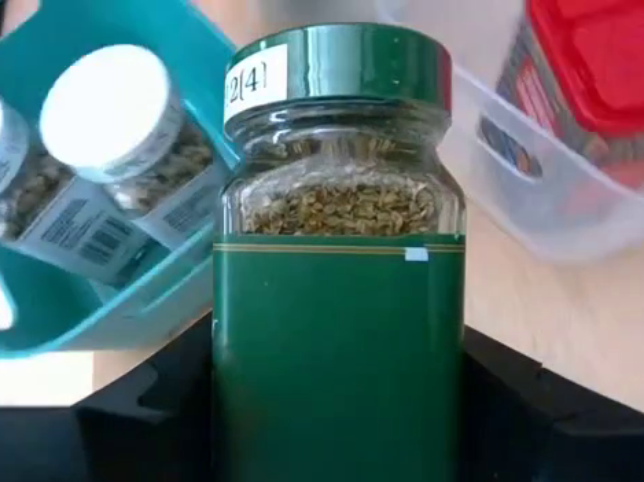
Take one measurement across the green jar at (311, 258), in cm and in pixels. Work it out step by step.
Real size ≈ 4.1 cm
Edge pixels: (214, 258), (464, 258)
Apparent size = 464 - 214 = 250 px
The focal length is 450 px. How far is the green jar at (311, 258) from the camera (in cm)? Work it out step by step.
Distance from the camera = focal length × real size / apparent size = 450 × 4.1 / 250 = 7.4 cm
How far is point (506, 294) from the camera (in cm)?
19.6
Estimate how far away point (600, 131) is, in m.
0.130
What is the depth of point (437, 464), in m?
0.071
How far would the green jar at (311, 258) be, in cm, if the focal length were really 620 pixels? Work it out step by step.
Distance from the camera = focal length × real size / apparent size = 620 × 4.1 / 250 = 10.2 cm
